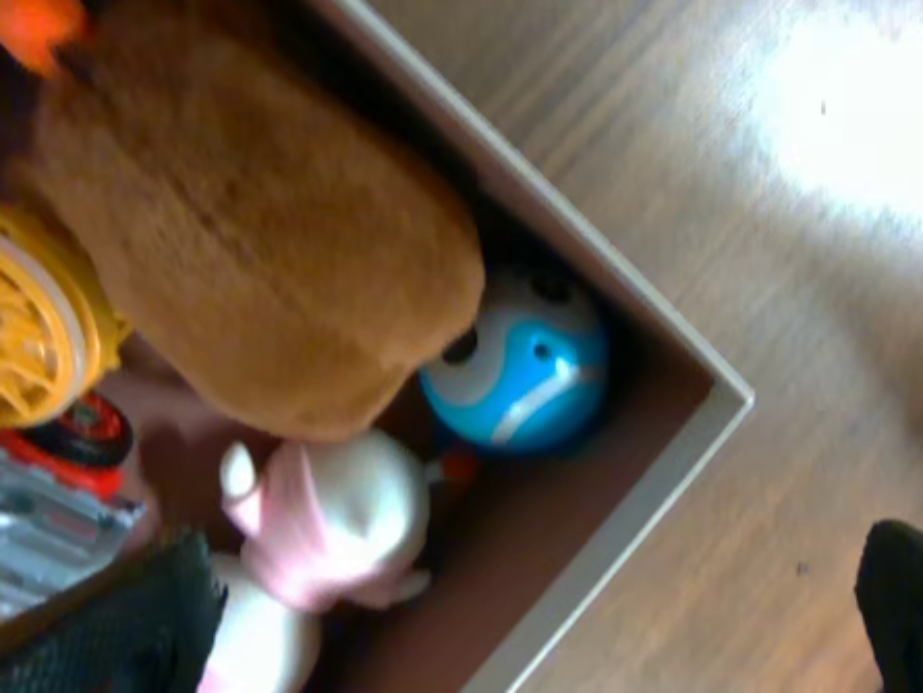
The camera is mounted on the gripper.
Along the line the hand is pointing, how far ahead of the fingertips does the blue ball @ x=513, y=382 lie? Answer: 90 millimeters
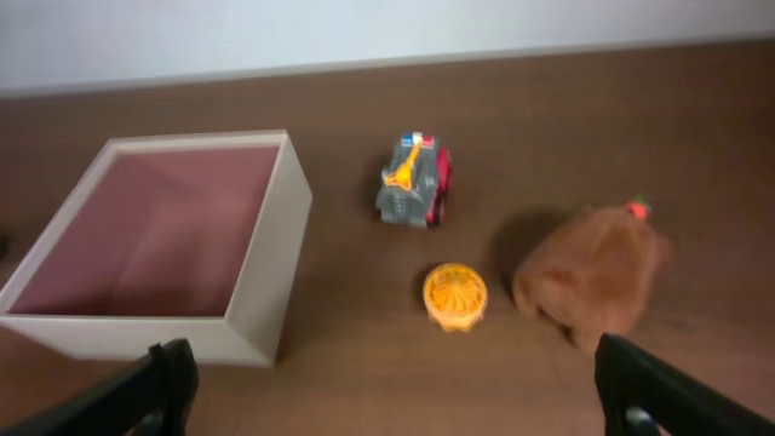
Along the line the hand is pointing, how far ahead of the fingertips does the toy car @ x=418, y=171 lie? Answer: 270 millimeters
